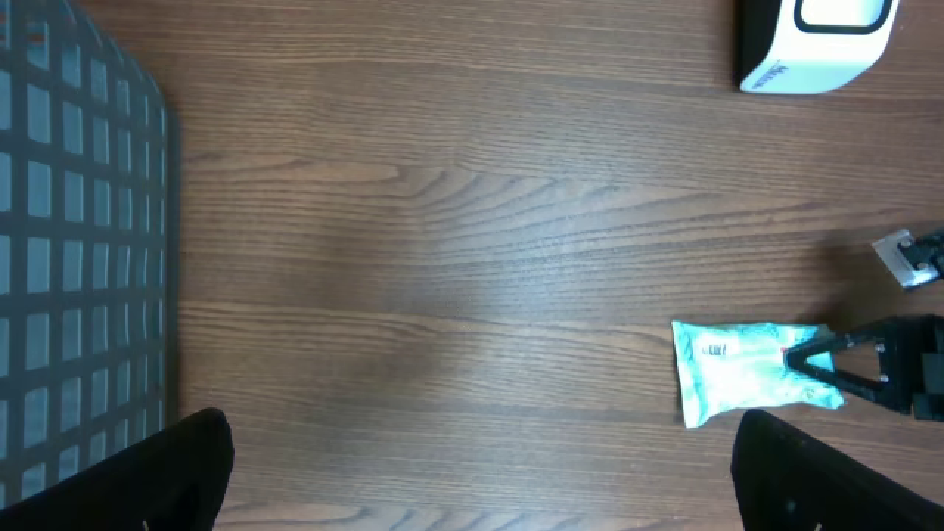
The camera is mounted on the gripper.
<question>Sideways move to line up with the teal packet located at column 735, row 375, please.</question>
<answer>right by 220 mm</answer>
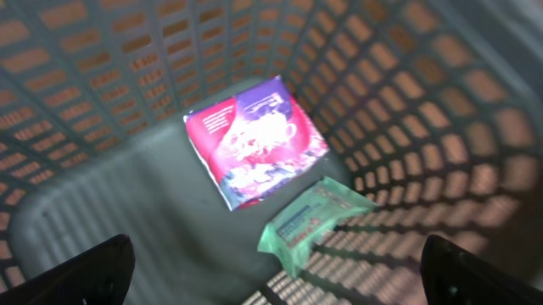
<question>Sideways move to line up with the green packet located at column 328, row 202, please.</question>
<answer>right by 61 mm</answer>
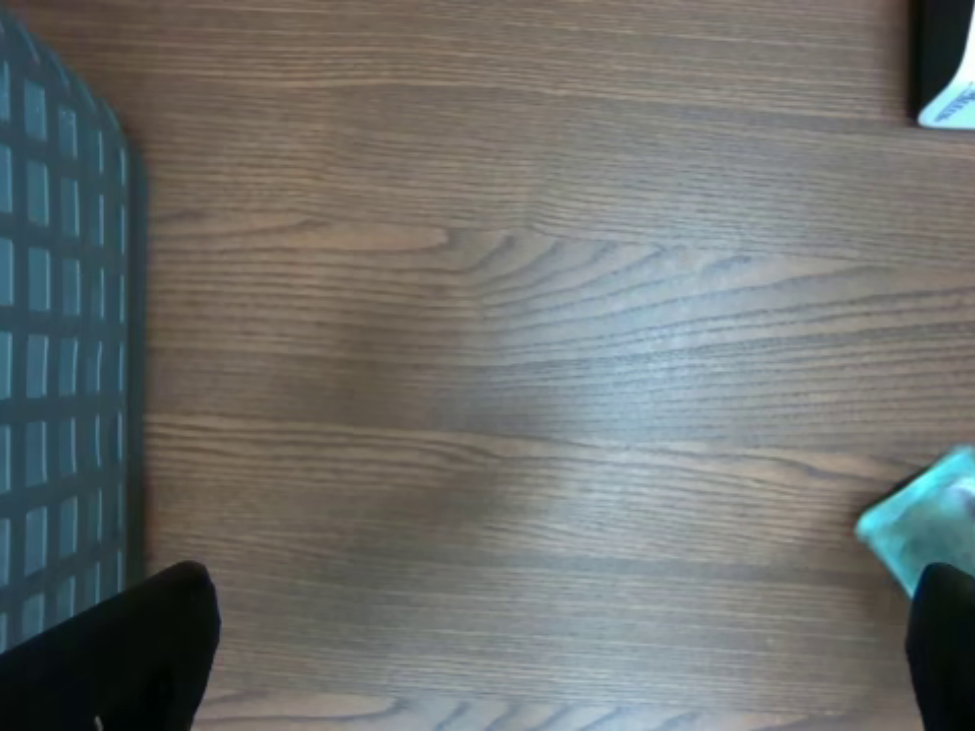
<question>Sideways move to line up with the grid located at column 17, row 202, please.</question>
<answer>left by 214 mm</answer>
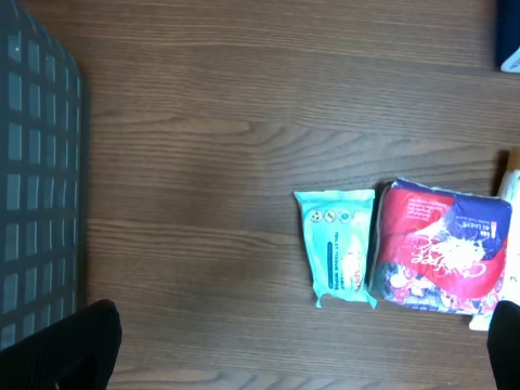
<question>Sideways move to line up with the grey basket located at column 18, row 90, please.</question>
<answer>left by 204 mm</answer>
